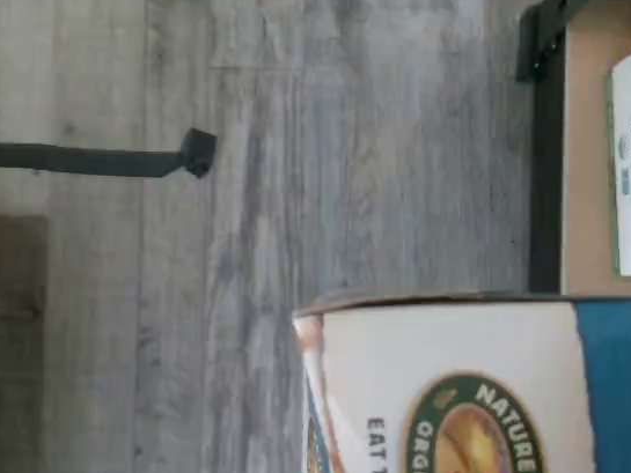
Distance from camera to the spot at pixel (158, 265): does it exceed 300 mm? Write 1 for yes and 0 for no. 1
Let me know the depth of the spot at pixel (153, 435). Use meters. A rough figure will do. 0.49 m
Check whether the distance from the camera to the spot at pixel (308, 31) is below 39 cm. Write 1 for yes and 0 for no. 0
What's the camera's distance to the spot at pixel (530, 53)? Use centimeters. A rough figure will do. 49 cm
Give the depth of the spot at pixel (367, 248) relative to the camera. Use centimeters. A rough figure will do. 50 cm
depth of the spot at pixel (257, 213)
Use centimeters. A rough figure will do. 51 cm
